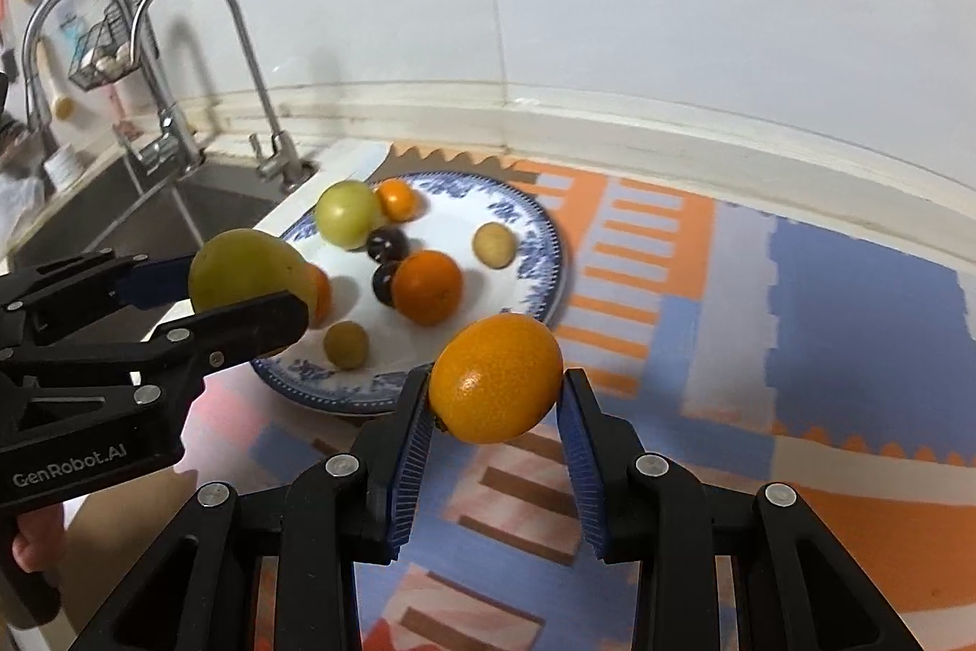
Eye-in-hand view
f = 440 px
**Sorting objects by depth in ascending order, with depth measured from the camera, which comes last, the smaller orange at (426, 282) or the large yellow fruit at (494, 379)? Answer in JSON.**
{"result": "the smaller orange"}

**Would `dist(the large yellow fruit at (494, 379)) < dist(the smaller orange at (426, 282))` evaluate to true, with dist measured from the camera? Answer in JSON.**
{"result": "yes"}

